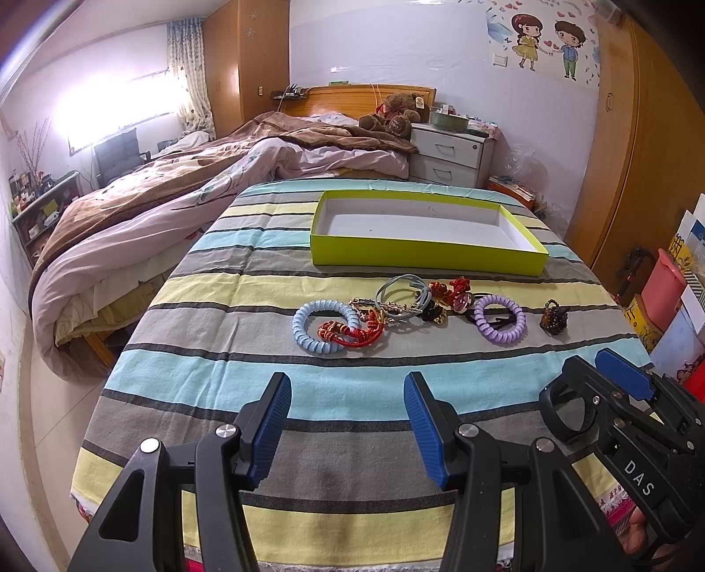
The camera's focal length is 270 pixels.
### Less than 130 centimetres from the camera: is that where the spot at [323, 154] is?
Yes.

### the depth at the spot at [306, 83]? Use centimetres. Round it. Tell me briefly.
The spot at [306, 83] sits 179 centimetres from the camera.

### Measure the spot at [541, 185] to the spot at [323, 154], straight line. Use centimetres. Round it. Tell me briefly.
The distance of the spot at [541, 185] from the spot at [323, 154] is about 133 centimetres.

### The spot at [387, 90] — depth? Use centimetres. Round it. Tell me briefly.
The estimated depth of the spot at [387, 90] from the camera is 142 centimetres.

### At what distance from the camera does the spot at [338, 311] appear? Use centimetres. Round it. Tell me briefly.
The spot at [338, 311] lies at roughly 23 centimetres from the camera.

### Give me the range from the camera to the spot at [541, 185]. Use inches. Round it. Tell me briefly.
The spot at [541, 185] appears at a camera distance of 49 inches.

